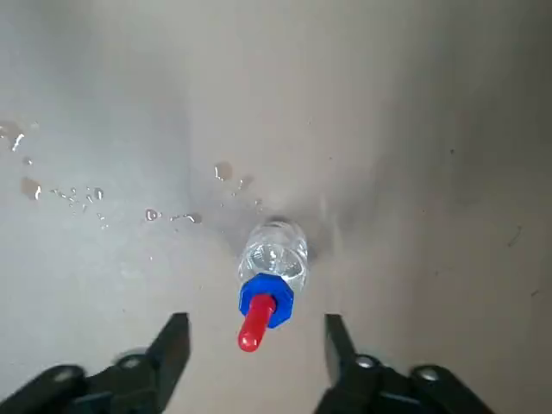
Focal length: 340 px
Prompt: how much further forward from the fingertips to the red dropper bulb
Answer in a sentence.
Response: The gripper's remaining advance to be level with the red dropper bulb is 43 millimeters.

